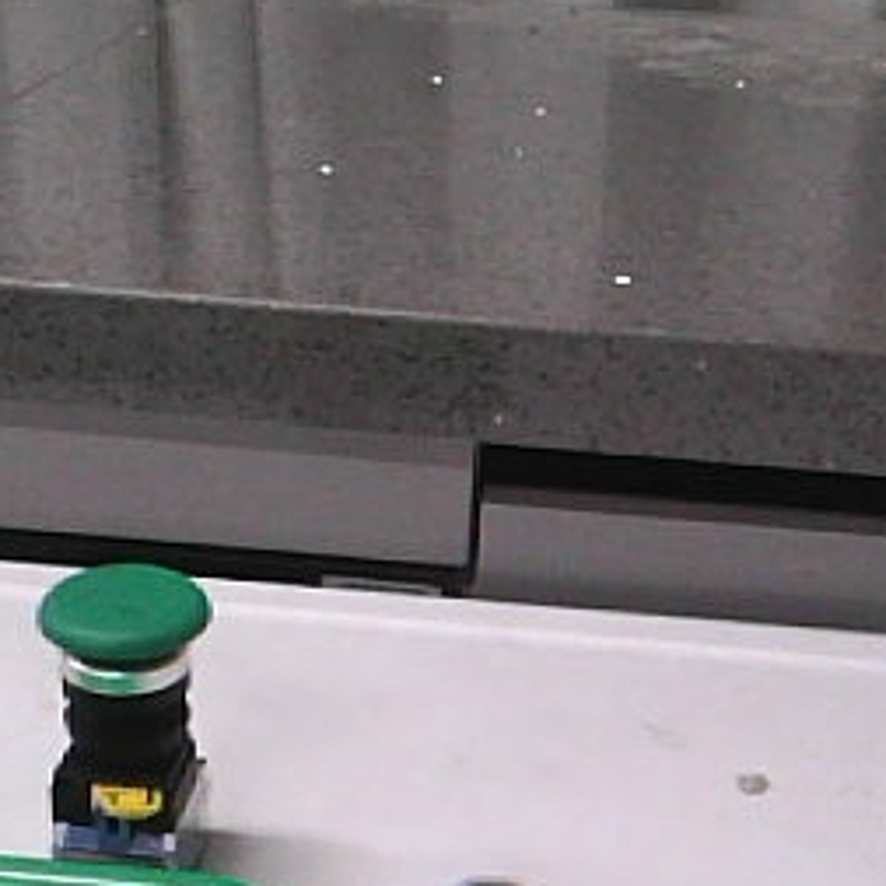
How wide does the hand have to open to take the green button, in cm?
3.7 centimetres or so.

